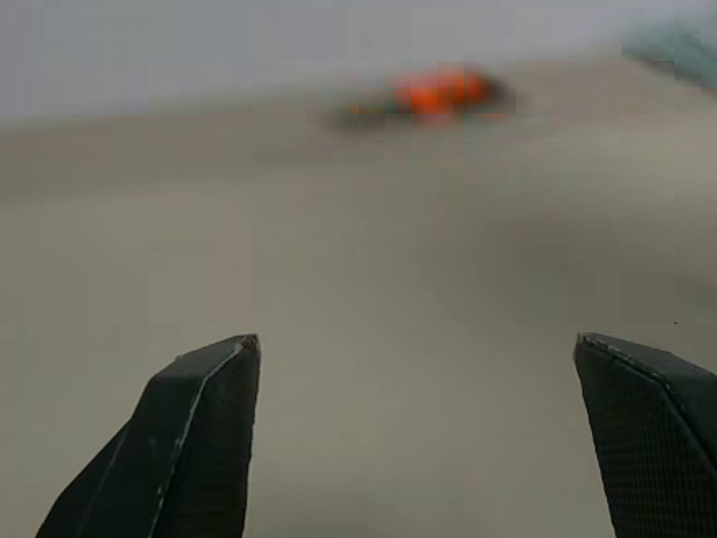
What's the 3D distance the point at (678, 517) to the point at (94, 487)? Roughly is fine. 6 cm
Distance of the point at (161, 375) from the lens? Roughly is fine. 8 cm
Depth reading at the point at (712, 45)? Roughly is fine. 58 cm
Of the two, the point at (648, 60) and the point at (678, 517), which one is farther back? the point at (648, 60)
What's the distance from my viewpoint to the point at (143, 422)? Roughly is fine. 7 cm
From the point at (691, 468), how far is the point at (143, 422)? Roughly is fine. 6 cm
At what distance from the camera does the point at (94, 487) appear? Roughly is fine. 6 cm
